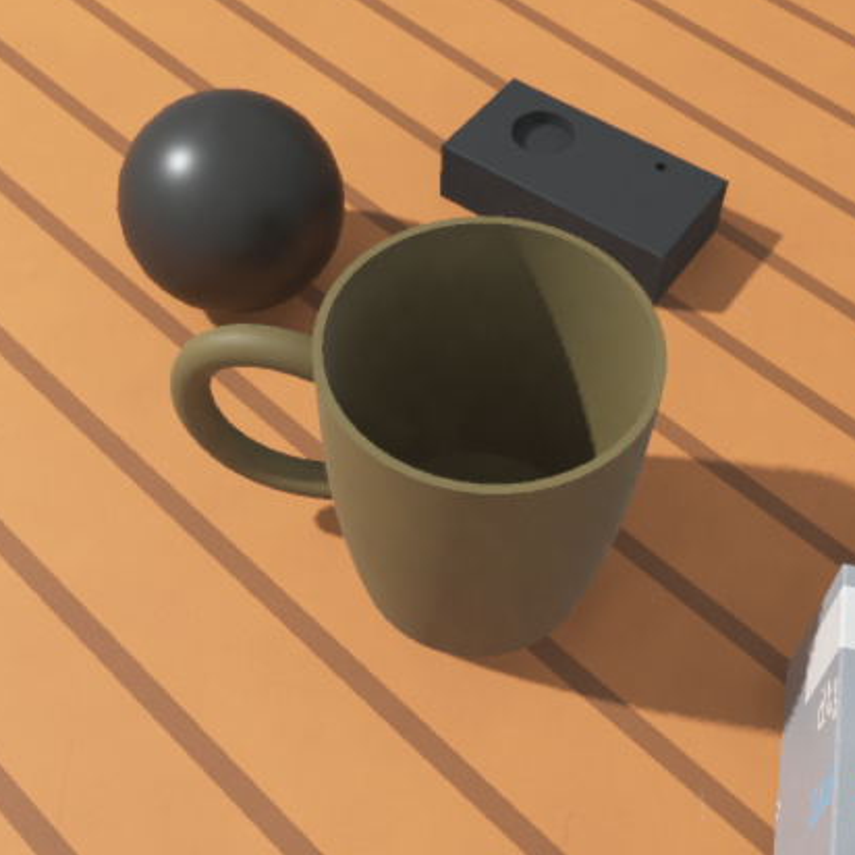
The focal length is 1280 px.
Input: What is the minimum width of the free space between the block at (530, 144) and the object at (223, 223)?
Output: 4 centimeters
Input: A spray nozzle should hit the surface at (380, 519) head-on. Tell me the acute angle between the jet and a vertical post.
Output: 89 degrees
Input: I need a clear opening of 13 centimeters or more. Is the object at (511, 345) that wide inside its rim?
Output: no
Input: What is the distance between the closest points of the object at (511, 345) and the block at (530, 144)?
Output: 7 centimeters
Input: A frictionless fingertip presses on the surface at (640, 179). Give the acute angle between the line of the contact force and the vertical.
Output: 0 degrees
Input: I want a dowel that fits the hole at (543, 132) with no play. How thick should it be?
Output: 2 centimeters
